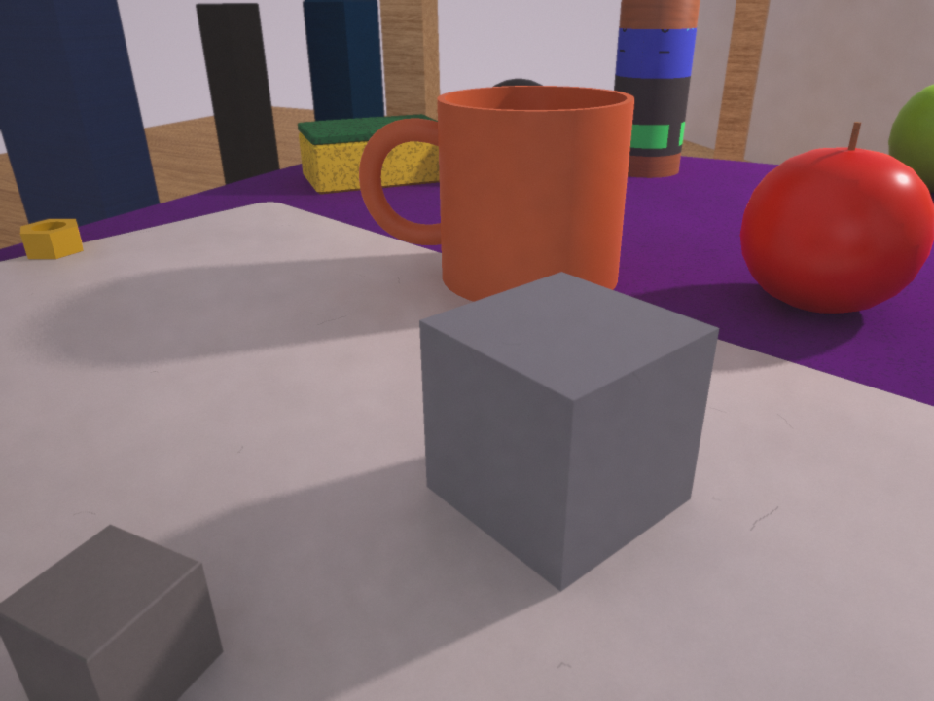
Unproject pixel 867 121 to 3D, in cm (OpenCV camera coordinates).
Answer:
(173.3, -99.2, 303.4)

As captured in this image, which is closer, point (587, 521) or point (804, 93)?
point (587, 521)

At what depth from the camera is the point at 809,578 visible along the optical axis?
0.16 metres

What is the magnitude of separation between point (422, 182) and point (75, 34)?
146.5cm

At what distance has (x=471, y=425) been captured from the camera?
0.536ft

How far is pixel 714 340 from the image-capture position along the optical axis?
0.16 metres

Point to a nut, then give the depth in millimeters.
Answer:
(52, 239), 354 millimeters

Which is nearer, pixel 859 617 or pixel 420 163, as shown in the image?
pixel 859 617

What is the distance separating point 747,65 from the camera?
9.914 ft

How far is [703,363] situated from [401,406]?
10.1cm

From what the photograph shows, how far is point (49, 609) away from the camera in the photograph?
0.12 metres

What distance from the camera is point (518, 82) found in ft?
1.56

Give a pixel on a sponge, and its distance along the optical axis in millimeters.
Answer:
[345,146], 462 millimeters

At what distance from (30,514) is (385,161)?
346mm

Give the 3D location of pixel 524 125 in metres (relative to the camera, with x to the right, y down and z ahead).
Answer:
(0.022, -0.084, 0.261)

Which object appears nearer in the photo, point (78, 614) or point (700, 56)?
point (78, 614)

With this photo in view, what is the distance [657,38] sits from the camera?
46.2 centimetres

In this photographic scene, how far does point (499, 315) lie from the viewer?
16.9 centimetres

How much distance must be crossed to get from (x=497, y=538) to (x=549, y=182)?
0.497 feet
